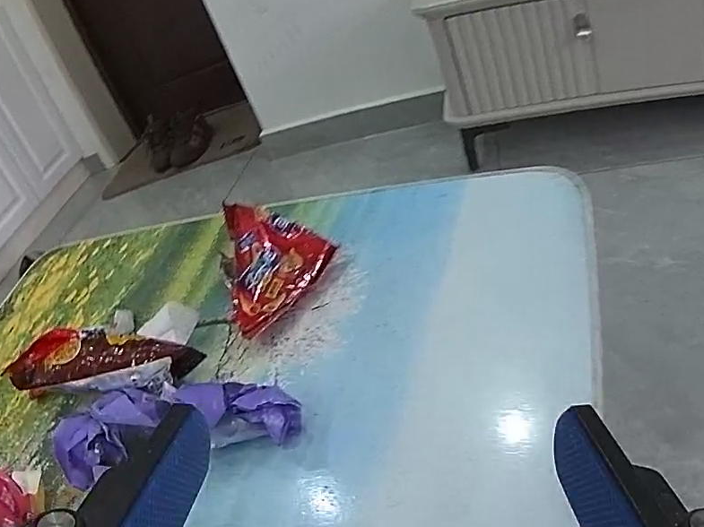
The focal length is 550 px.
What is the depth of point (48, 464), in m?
0.303
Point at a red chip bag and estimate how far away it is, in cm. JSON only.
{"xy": [279, 257], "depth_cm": 34.9}
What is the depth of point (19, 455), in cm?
31.8
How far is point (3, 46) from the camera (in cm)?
179.2
